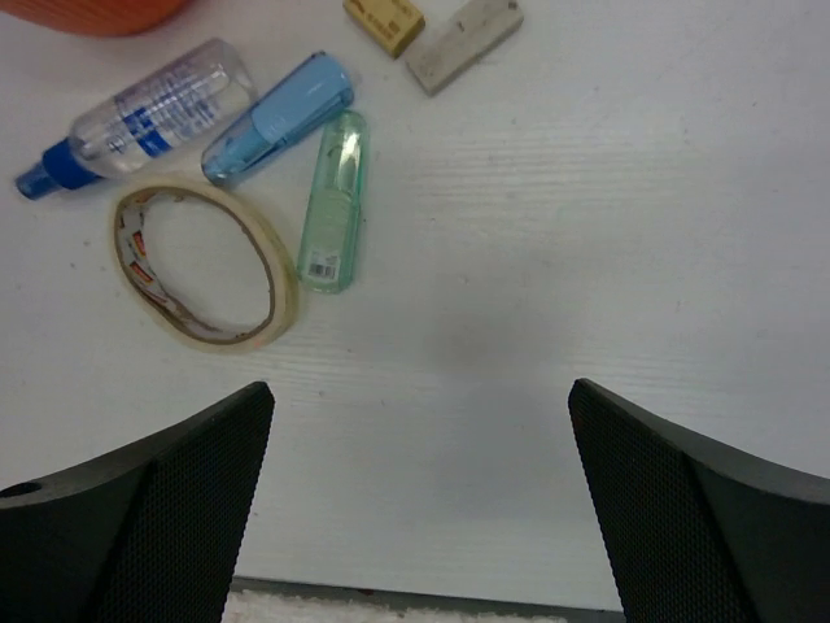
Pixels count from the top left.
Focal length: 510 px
Q: How far is it, along the gripper's heading, from the fingertips to the tan block at [384, 20] in mm? No need to be exact. Tell me briefly.
A: Close to 169 millimetres.
Q: What is the remaining forward travel for the fingers to reach the green marker in mm? No need to be exact. Tell me briefly.
A: The green marker is 115 millimetres ahead.
Q: Does the tan block at [384, 20] appear on the right-hand side relative to the gripper? Write 1 for yes and 0 for no.
A: 0
Q: Hey, is the greyer block at [464, 46] within 400 millimetres of your fingertips right now? Write 1 for yes and 0 for no.
A: 1
Q: How far is the green marker displaced sideways from the gripper fingers in mm? No need to be exact. Tell me briefly.
A: For the green marker: 42 millimetres to the left.
Q: my fingertips and the blue-tipped pen: how far apart in mm? No need to be exact. Tell me briefly.
A: 160 millimetres away.
